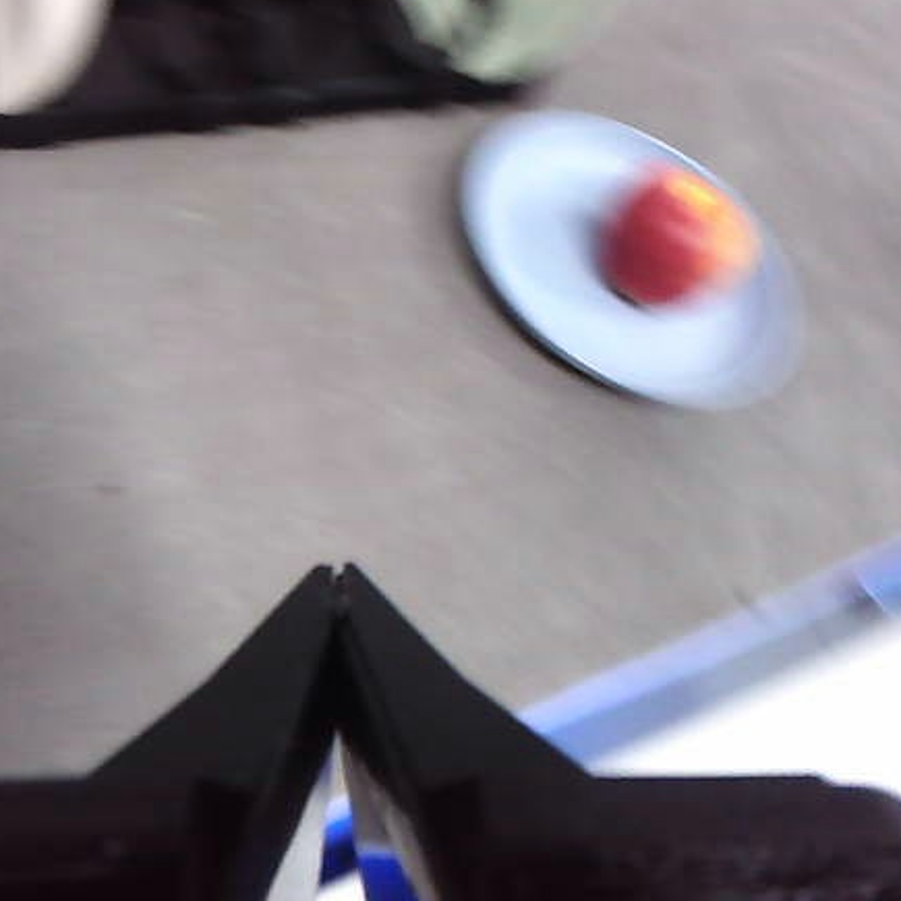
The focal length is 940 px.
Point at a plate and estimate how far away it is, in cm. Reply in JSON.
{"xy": [551, 239], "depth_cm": 55.8}
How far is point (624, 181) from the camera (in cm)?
59.9
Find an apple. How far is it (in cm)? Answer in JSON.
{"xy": [672, 237], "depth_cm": 51.1}
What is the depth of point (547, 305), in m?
0.530
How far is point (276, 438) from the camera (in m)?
0.451
